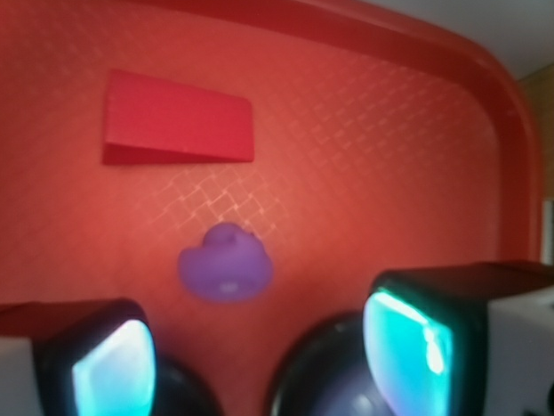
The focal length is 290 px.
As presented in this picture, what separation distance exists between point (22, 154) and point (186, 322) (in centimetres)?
10.0

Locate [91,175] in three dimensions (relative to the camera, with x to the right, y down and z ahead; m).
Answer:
(-0.079, -0.014, 0.119)

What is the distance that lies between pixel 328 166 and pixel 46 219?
12.8 cm

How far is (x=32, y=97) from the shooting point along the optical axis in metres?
0.12

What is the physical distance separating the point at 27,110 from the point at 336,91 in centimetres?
14.5

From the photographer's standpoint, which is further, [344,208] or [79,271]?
[344,208]

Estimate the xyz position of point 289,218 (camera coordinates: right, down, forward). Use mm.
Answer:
(6, 5, 138)

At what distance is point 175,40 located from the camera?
0.438ft

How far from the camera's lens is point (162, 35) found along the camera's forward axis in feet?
0.43

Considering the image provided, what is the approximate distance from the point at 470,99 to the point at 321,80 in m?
0.10

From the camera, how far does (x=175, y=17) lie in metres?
0.13

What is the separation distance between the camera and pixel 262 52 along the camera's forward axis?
14.3 centimetres

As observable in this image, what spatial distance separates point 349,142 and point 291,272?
7.0 centimetres

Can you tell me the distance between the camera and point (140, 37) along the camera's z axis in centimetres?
13.0

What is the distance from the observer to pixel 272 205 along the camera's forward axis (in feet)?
0.45

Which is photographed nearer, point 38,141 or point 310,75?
point 38,141

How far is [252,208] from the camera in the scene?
134 millimetres

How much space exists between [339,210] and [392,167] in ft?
0.13

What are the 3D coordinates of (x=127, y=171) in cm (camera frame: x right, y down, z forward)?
(-6.4, -1.6, 12.3)

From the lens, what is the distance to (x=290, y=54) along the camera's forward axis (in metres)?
0.15
